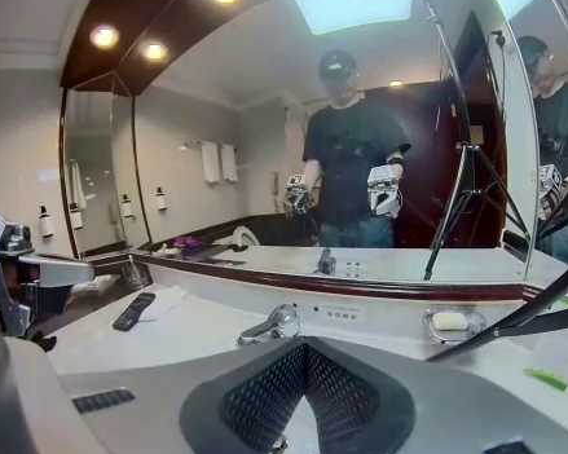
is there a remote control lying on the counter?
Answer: yes, there's a black remote on the left side of the counter.
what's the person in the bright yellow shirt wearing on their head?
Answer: the shirt is actually dark, not bright yellow, and they're wearing a dark cap.
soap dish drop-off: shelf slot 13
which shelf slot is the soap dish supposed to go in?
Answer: it should go in shelf slot 13.
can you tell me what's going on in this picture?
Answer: it's a bathroom counter with a faucet, a remote and a soap dish in front of a big mirror, which reflects a person holding a gripper device in each hand.
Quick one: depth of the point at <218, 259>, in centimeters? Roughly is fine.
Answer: About 111 cm.
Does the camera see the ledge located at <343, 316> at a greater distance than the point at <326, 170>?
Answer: No
